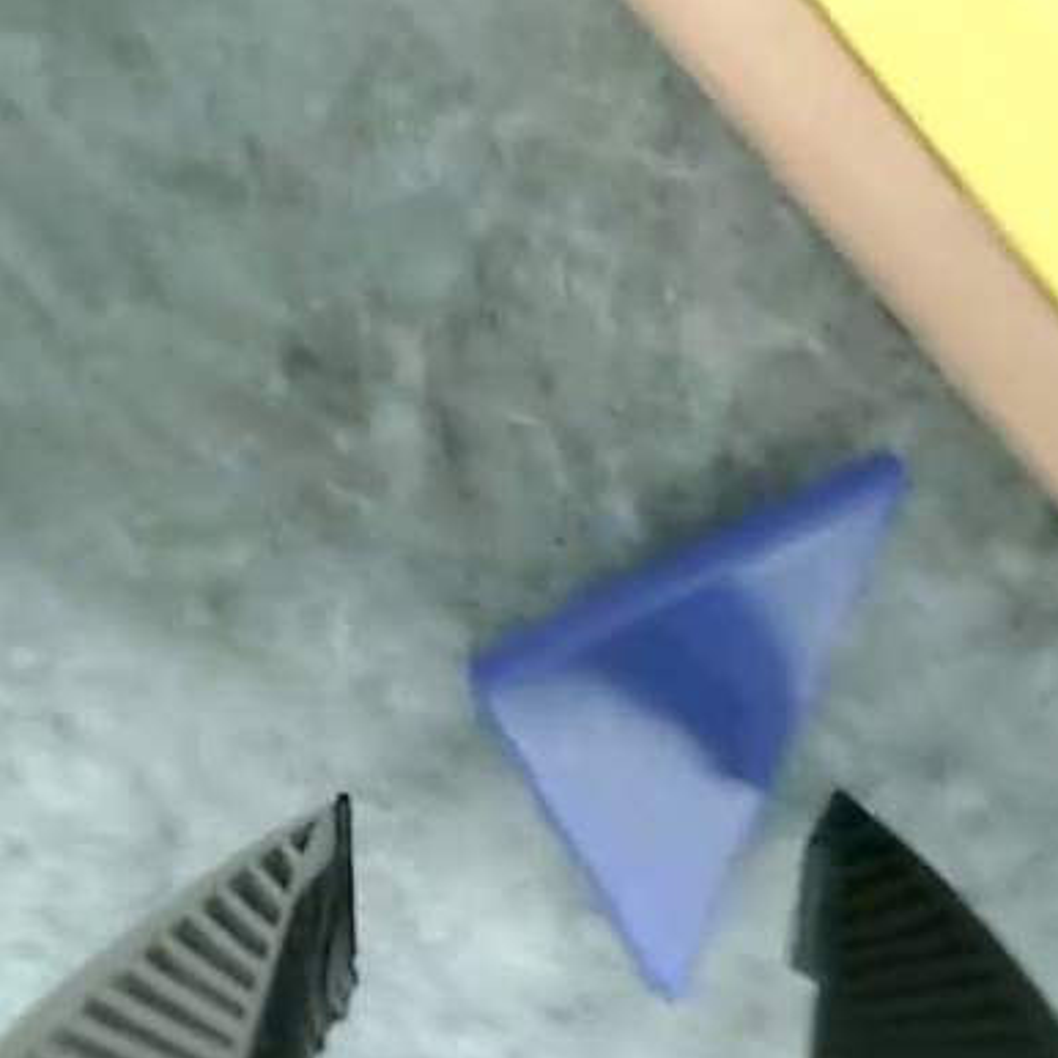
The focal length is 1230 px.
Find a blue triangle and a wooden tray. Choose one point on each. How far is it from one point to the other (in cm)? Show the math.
Blue triangle: pixel (686, 700), depth: about 13.2 cm
Wooden tray: pixel (892, 193), depth: about 11.6 cm
Gap in the image plane: about 5.1 cm
Depth gap = 13.2 - 11.6 = 1.6 cm
Total distance = sqrt(gap in the image plane^2 + depth gap^2) = sqrt(5.1^2 + 1.6^2) = 5.3 cm
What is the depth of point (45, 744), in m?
0.144
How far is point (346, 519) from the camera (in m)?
0.133
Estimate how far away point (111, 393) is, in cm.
12.8
